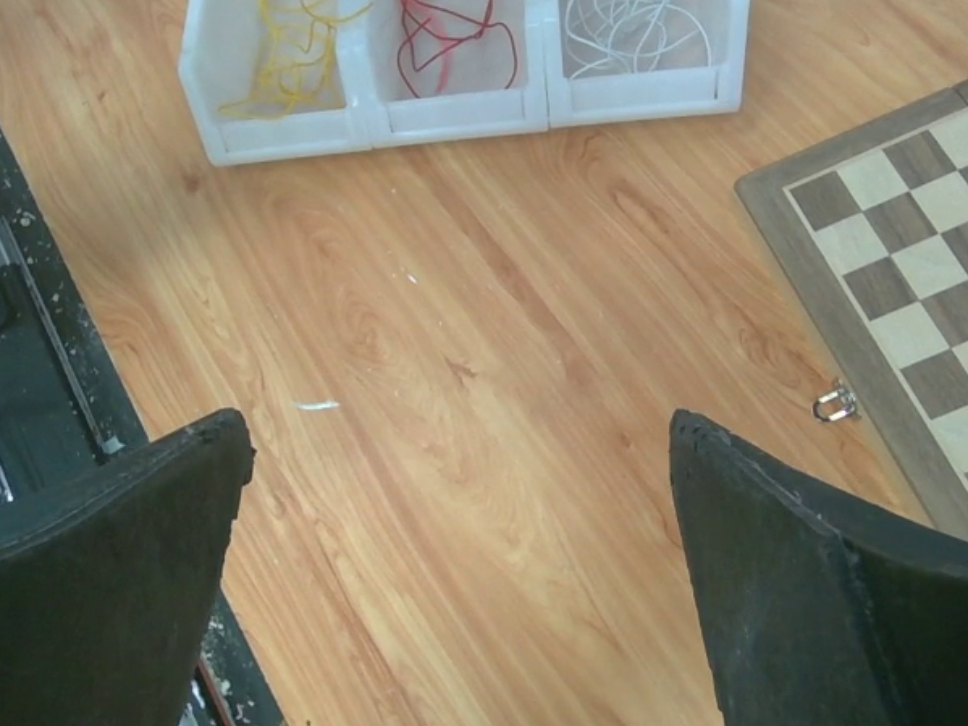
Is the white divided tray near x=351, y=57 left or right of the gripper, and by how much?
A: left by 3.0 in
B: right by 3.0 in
A

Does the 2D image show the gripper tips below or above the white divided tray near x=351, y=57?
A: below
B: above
A

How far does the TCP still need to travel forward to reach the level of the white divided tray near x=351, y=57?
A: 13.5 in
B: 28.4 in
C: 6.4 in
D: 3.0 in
A

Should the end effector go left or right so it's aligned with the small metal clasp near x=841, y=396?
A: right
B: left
A

